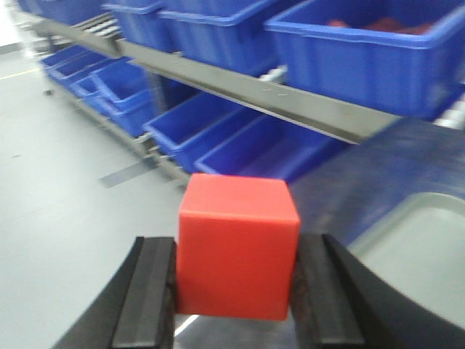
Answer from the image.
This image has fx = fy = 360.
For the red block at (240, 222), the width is 3.5 centimetres.
